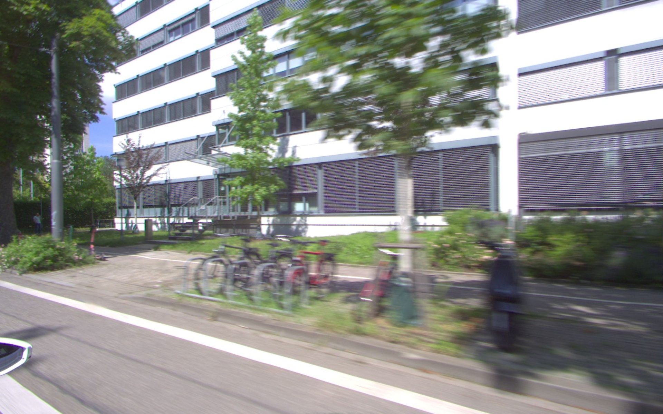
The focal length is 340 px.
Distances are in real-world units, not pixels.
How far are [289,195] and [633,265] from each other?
1502 centimetres

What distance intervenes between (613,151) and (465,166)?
5296 millimetres

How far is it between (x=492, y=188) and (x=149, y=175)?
76.0 ft

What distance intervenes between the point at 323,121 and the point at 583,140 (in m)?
13.5

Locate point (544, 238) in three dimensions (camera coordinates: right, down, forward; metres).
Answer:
(5.02, 0.58, 7.99)

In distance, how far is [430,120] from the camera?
4.32 m

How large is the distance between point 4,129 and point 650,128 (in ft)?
72.9

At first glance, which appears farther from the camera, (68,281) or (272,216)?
(272,216)

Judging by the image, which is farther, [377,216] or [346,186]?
[346,186]

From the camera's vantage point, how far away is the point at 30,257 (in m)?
9.72

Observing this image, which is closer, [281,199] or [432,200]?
[432,200]

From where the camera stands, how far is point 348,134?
5.06 metres

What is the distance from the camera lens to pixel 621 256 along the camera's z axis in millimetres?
6573

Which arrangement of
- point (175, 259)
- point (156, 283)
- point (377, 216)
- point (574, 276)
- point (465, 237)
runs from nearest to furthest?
1. point (574, 276)
2. point (156, 283)
3. point (465, 237)
4. point (175, 259)
5. point (377, 216)

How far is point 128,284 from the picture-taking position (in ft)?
25.1

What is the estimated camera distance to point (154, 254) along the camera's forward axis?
12.7 m

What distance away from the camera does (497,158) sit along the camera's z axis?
45.0 feet

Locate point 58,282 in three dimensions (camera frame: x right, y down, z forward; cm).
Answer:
(-661, 160, 819)

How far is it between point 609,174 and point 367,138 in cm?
1263

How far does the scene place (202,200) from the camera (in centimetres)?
2110

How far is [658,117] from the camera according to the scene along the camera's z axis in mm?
12096

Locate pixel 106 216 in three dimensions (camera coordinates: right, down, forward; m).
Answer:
(-23.92, 0.28, 35.98)

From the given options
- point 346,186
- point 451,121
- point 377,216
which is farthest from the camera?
point 346,186
